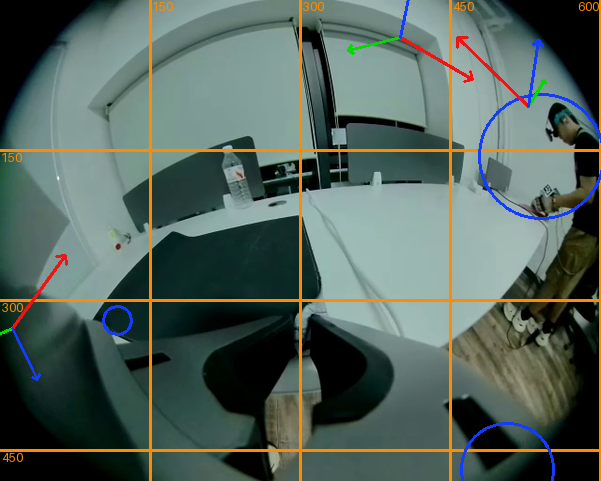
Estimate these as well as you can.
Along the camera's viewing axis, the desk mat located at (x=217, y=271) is 0.20 meters out.
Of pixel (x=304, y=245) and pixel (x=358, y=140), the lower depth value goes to pixel (x=304, y=245).
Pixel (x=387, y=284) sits 0.15 meters from the camera.
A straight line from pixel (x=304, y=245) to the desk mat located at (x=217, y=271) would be 0.14 meters long.
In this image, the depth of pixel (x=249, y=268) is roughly 0.20 meters.
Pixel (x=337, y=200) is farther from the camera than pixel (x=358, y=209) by 0.08 meters.
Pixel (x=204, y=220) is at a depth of 0.47 meters.
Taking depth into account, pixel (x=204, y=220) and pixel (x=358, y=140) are 0.66 meters apart.
